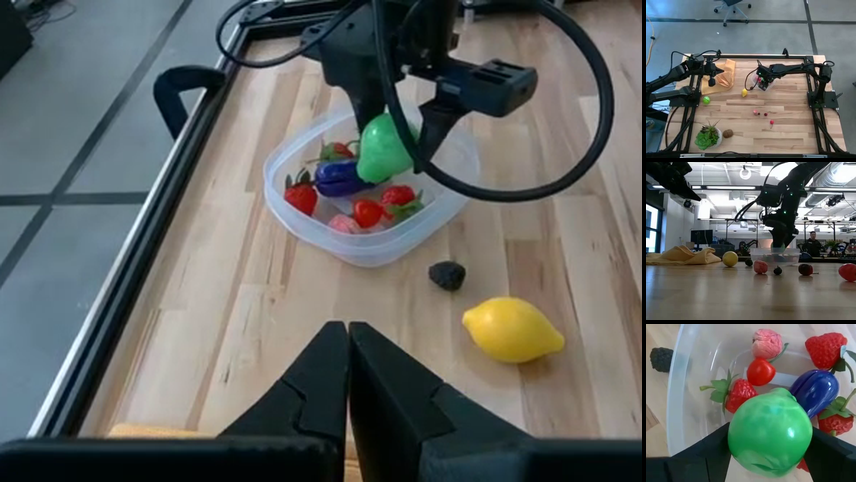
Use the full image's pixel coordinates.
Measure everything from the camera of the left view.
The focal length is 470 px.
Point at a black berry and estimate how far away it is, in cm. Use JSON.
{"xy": [449, 272], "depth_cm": 36.9}
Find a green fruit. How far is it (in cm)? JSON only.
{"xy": [385, 145], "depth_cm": 38.9}
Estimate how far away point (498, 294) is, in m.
0.366
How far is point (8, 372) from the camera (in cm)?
161.7
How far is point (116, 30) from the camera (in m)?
3.412
